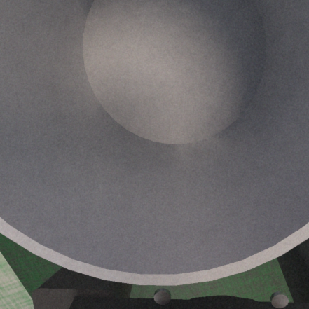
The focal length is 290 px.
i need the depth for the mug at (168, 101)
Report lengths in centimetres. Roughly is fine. 14cm.
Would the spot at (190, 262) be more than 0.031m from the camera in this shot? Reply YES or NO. YES.
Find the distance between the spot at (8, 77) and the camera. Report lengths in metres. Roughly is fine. 0.08m.
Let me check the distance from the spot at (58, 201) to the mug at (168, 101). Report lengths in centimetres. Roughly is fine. 8cm.
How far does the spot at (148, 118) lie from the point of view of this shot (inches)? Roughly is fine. 6in.
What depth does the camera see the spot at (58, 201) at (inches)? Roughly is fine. 3in.
